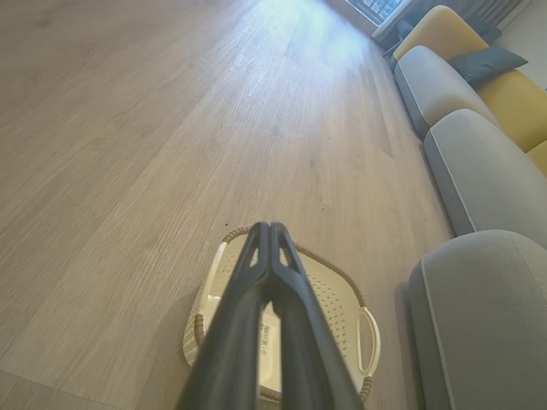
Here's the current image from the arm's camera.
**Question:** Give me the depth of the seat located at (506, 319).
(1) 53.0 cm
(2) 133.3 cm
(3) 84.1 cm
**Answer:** 1

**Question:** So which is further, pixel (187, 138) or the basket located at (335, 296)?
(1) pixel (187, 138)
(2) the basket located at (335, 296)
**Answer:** 1

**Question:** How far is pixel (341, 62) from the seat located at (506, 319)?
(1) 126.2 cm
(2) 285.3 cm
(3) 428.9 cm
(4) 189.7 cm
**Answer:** 4

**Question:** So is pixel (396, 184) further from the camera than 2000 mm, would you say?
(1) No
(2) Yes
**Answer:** 1

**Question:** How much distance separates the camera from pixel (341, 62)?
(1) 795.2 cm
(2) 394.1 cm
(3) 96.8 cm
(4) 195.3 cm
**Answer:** 4

